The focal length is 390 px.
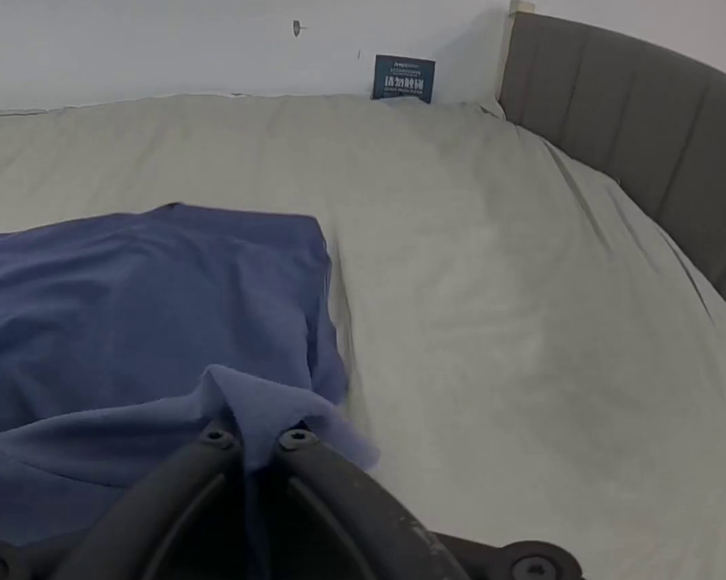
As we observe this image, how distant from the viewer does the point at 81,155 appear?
0.506m

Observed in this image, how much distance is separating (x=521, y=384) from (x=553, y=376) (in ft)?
0.127

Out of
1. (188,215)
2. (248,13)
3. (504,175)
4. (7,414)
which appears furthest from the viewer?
(248,13)

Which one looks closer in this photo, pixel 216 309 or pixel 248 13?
pixel 216 309

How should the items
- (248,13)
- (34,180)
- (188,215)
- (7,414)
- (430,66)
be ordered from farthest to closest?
1. (430,66)
2. (248,13)
3. (34,180)
4. (188,215)
5. (7,414)

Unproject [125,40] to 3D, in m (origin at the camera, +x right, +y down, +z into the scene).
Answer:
(-0.609, -0.677, 0.746)

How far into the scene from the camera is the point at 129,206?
0.409m

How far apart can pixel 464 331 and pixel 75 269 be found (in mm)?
378

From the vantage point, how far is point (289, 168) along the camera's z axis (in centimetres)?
54.0

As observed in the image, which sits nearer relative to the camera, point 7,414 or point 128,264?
point 7,414

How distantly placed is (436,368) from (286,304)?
0.137 m

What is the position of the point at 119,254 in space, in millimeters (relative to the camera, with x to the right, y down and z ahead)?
(-238, -31, 326)

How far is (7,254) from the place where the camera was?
0.301 metres

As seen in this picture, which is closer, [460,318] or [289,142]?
[460,318]

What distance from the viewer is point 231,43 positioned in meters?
0.836

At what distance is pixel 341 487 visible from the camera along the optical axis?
7.5cm

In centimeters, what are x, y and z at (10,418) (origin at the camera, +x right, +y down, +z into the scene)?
(-24.7, 10.7, 19.1)

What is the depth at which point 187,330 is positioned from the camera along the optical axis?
11.20 inches

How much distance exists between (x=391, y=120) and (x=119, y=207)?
1.952 ft

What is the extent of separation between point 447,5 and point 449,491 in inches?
44.15

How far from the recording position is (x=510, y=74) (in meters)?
0.899

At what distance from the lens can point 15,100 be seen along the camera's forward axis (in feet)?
2.420

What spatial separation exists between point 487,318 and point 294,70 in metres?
0.884
